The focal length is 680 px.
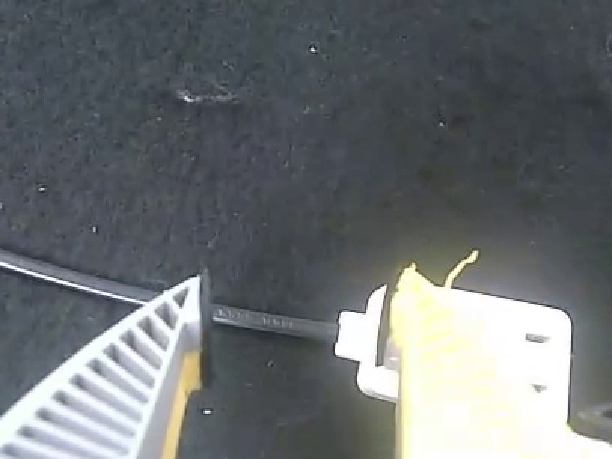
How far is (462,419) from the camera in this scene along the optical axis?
3.61 inches

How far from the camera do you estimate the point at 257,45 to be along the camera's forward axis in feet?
0.651

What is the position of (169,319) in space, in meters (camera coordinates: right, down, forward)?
(-0.023, 0.015, 0.114)

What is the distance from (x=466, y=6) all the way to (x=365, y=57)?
0.038m

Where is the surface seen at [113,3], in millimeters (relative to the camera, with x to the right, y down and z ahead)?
(-56, -66, 196)

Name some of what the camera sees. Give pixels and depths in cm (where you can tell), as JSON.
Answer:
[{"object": "black cable", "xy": [272, 324]}, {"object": "white plug", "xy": [362, 333], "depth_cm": 17.6}]

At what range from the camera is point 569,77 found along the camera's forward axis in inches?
8.29

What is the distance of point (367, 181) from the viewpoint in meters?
0.192

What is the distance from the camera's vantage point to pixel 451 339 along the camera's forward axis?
0.310 feet

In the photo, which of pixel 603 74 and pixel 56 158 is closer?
pixel 56 158

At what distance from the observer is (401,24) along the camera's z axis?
207mm

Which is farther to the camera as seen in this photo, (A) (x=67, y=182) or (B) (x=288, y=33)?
(B) (x=288, y=33)

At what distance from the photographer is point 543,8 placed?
216 millimetres

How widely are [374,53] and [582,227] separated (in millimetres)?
78

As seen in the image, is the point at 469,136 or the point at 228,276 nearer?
the point at 228,276

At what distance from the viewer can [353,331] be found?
0.177 m

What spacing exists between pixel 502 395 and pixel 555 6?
0.163 metres

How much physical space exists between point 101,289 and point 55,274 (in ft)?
0.040
